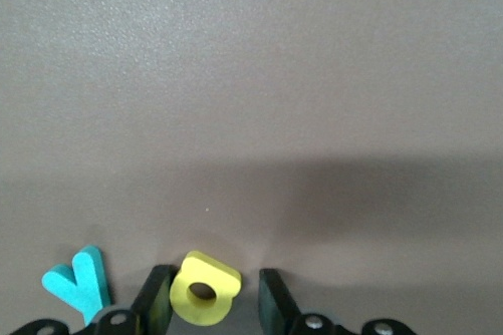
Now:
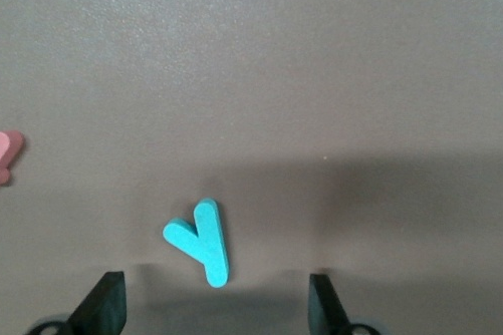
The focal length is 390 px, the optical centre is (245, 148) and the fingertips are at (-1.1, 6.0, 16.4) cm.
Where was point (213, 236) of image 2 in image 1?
[91, 284]
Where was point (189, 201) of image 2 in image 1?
[74, 248]
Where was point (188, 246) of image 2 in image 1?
[67, 295]
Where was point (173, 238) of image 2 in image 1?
[52, 287]
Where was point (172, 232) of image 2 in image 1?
[51, 281]
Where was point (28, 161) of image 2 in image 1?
out of view
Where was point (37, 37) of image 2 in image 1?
out of view
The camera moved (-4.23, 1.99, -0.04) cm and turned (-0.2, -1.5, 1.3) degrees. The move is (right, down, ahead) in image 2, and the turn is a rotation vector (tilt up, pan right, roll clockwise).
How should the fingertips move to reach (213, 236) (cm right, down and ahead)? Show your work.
In image 1: (91, 284)
Lens distortion: small
Corrected for the turn = (91, 284) rotated by (0.2, 1.5, -1.3) degrees = (106, 284)
Disparity in x = 106 - 213 = -107 px
Pixels from centre = 106 - 245 = -139 px
Depth = (focal length * move right - pixels from centre * move ahead) / disparity = (390 * (-4.23) - (-139) * (-0.04)) / (-107) = (-1649.7 - 5.56) / (-107) = -1655.26 / (-107) = 15.5 cm
Right of the camera = (x - centre x) * depth / focal length = (213 - 245) * 15.5 / 390 = -1.3 cm
Down from the camera = (y - centre y) * depth / focal length = (236 - 148) * 15.5 / 390 = 3.5 cm
Offset = (right, down, depth) - fingertips = (-1.3, 3.5, 15.5) - (-1.1, 6.0, 16.4) = (-0.2, -2.5, -0.9) cm
Would the fingertips close on that exact spot? no
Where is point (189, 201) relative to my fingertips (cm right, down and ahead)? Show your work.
In image 1: (74, 248)
Lens distortion: small
Corrected for the turn = (74, 248) rotated by (0.2, 1.5, -1.3) degrees = (88, 249)
Disparity in x = 88 - 189 = -101 px
Pixels from centre = 88 - 245 = -157 px
Depth = (focal length * move right - pixels from centre * move ahead) / disparity = (390 * (-4.23) - (-157) * (-0.04)) / (-101) = (-1649.7 - 6.28) / (-101) = -1655.98 / (-101) = 16.4 cm
Right of the camera = (x - centre x) * depth / focal length = (189 - 245) * 16.4 / 390 = -2.4 cm
Down from the camera = (y - centre y) * depth / focal length = (201 - 148) * 16.4 / 390 = 2.2 cm
Offset = (right, down, depth) - fingertips = (-2.4, 2.2, 16.4) - (-1.1, 6.0, 16.4) = (-1.3, -3.8, 0.0) cm
Would the fingertips close on that exact spot? no
